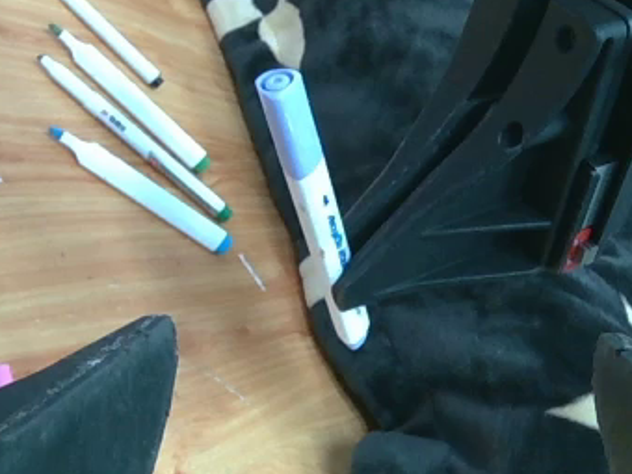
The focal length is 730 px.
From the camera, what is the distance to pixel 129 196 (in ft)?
1.255

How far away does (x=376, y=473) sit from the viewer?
1.171 ft

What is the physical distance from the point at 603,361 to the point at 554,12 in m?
0.117

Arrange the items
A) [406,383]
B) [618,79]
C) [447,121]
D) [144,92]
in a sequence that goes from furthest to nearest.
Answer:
[144,92] > [406,383] > [447,121] > [618,79]

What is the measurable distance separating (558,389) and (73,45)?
0.314 m

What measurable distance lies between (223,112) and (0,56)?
6.80 inches

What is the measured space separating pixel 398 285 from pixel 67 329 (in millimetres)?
141

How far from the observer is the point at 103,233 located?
13.89 inches

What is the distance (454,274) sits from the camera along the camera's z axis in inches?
10.19

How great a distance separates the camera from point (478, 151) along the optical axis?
0.230 meters

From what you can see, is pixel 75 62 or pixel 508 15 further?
pixel 75 62

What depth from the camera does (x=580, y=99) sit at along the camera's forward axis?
8.55 inches

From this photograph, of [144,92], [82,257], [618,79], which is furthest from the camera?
[144,92]

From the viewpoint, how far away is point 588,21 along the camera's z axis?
201 mm

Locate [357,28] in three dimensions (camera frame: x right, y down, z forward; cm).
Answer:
(2.9, -14.2, 49.9)

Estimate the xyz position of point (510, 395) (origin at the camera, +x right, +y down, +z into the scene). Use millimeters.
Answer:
(99, 81, 362)

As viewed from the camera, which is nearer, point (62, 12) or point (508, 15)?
point (508, 15)

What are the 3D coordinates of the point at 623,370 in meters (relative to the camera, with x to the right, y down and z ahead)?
(0.055, 0.024, 0.124)

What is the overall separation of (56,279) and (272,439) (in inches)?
5.11

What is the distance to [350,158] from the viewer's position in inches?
18.71

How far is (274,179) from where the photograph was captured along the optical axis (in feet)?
1.639

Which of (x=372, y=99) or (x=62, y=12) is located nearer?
(x=62, y=12)

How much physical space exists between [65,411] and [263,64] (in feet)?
1.507
